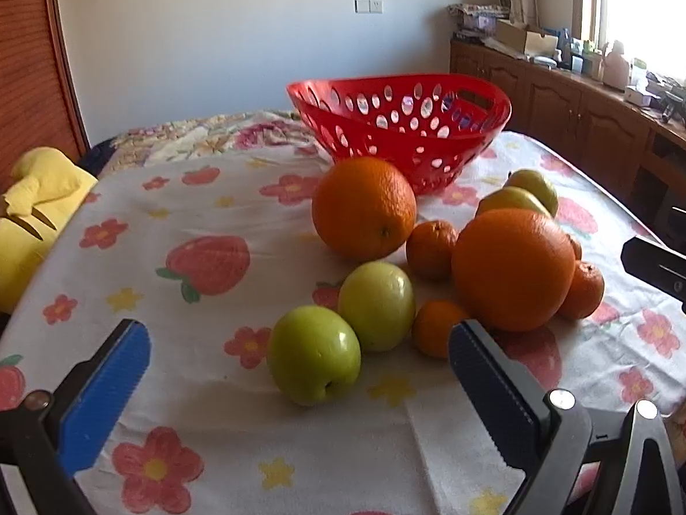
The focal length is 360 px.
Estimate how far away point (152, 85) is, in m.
1.968
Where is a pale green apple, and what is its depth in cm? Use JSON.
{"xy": [312, 355], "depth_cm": 16.3}
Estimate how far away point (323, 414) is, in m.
0.177
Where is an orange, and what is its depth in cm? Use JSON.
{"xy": [511, 256], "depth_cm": 17.6}
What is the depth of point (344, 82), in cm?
44.4
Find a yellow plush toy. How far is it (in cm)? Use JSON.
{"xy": [3, 250], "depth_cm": 40.1}
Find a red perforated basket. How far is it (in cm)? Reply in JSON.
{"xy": [427, 124], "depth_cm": 43.7}
